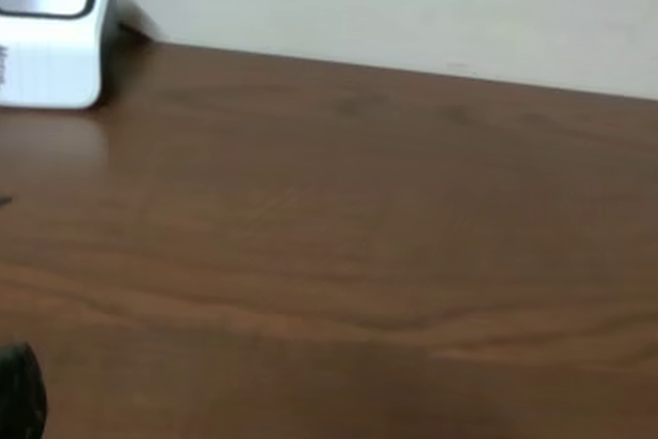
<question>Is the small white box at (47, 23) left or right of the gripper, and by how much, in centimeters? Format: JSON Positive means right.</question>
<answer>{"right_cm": -22.2}</answer>
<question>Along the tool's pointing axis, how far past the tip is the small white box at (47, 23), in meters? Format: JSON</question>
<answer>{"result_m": 0.380}</answer>
